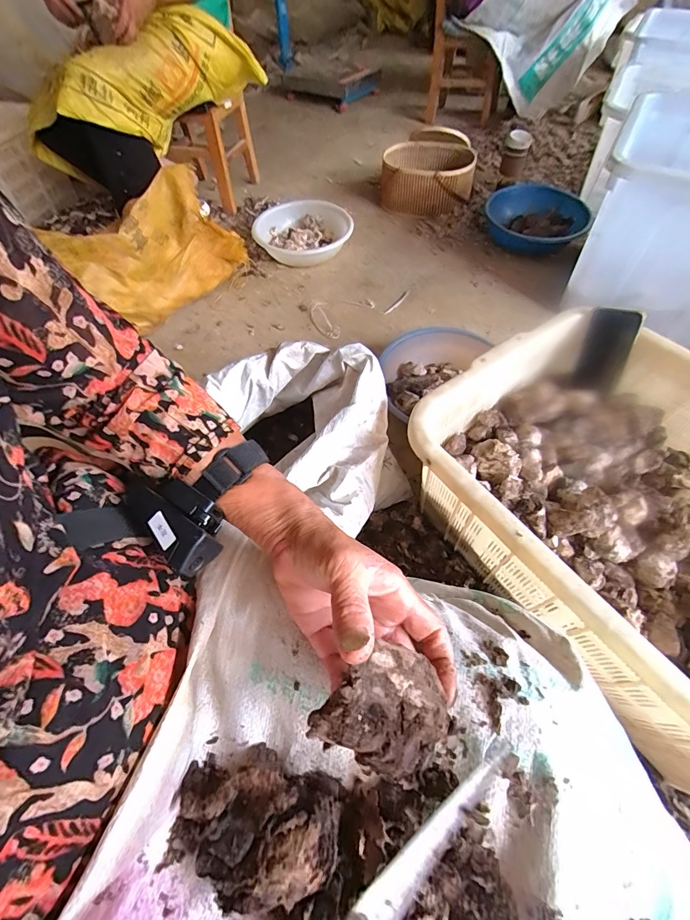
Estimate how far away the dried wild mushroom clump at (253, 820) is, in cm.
23.6
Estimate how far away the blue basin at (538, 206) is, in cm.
123.5
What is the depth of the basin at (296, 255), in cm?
129.2
